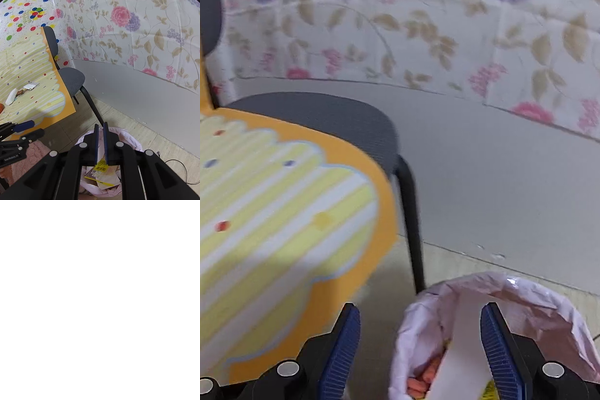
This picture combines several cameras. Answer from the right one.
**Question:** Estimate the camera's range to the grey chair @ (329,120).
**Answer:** 29.6 cm

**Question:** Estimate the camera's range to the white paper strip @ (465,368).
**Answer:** 33.3 cm

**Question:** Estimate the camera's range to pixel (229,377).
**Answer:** 12.7 cm

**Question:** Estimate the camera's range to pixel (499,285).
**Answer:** 37.7 cm

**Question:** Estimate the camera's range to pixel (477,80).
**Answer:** 48.1 cm

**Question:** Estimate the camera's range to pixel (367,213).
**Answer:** 22.9 cm

